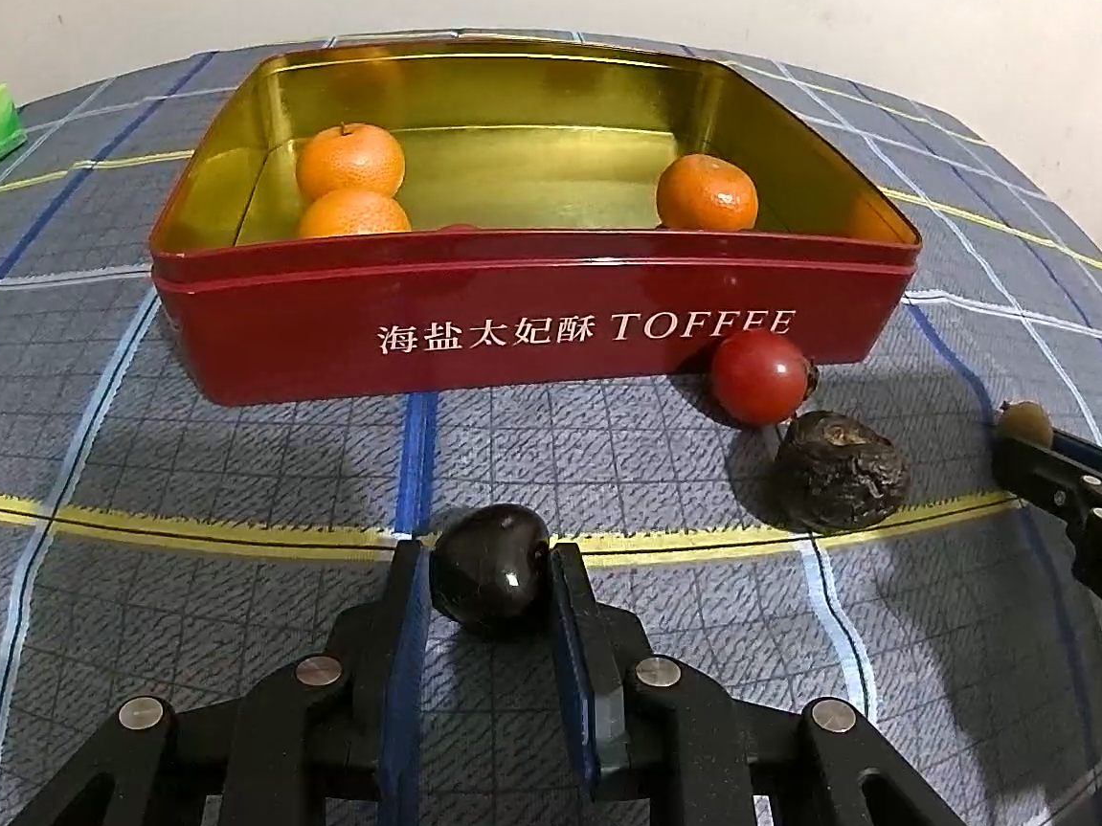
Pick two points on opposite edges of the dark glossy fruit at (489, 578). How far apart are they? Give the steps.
True size ≈ 2.7 cm
Opposite edges: (489, 505), (489, 636)
Size in the image = 636 - 505 = 131 px
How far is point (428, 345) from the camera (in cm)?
15.2
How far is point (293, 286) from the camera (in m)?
0.132
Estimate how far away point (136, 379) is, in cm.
16.6
